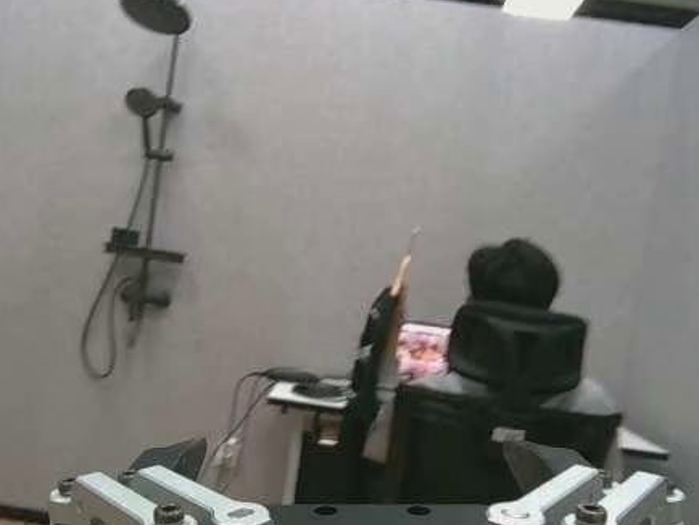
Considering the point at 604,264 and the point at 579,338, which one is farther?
the point at 604,264

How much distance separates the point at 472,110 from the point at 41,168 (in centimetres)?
158.3

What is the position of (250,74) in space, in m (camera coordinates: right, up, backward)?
(-0.358, 0.680, -2.030)

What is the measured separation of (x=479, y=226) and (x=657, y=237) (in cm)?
63.8

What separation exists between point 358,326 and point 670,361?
104.0 centimetres

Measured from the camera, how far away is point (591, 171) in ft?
6.868

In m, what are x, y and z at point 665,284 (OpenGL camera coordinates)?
(1.090, -0.075, -1.947)

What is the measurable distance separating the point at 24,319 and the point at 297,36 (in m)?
1.429

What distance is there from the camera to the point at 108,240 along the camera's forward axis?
6.558ft

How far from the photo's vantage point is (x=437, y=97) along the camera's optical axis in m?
2.064

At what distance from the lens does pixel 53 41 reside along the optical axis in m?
1.997

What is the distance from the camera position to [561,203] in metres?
2.084

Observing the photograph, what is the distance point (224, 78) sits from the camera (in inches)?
79.77

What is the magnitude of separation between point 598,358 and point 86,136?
80.32 inches

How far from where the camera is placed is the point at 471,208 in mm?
2064

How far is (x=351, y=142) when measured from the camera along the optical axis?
2.046 m

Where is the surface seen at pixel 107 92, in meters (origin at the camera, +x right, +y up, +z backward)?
(-0.876, 0.616, -2.006)

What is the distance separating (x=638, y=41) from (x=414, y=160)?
37.23 inches

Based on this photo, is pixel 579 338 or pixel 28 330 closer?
pixel 579 338

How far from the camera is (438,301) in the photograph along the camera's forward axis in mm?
2052

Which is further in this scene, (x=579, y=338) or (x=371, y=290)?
(x=371, y=290)
